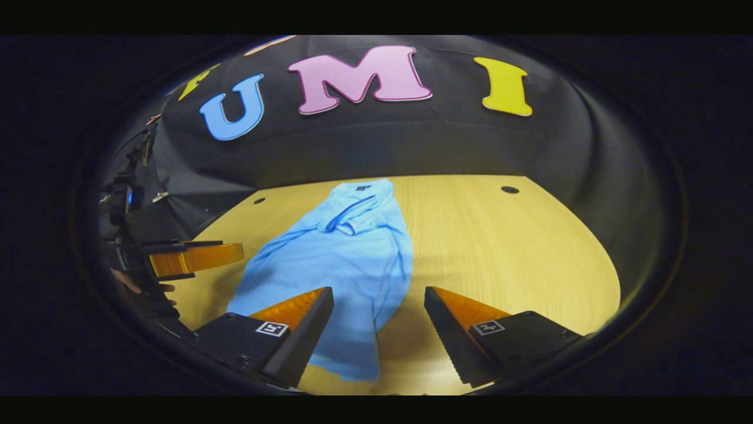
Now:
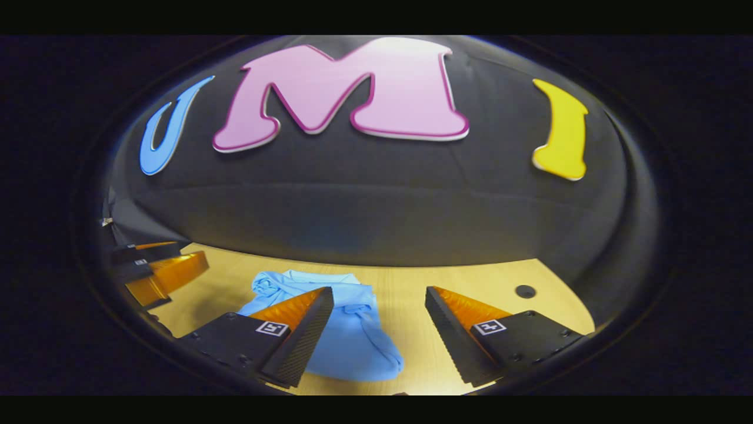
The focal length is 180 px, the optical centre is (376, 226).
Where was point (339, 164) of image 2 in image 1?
[372, 115]
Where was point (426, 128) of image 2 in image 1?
[410, 95]
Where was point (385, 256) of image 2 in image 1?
[405, 165]
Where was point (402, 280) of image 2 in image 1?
[418, 179]
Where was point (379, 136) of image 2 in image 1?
[389, 101]
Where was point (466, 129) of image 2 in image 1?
[430, 93]
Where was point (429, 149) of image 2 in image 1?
[414, 104]
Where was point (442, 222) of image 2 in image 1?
[433, 140]
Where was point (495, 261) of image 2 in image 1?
[483, 172]
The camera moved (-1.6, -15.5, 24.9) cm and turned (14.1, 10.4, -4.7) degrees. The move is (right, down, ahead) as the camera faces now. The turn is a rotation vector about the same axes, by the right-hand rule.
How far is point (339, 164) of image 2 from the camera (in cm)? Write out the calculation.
Match in image 1: (372, 115)
Lens distortion: too large to triangulate
Depth ≈ 23.4 cm
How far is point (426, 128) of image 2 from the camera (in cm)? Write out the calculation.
Match in image 1: (410, 95)
Lens distortion: too large to triangulate
Depth ≈ 19.4 cm
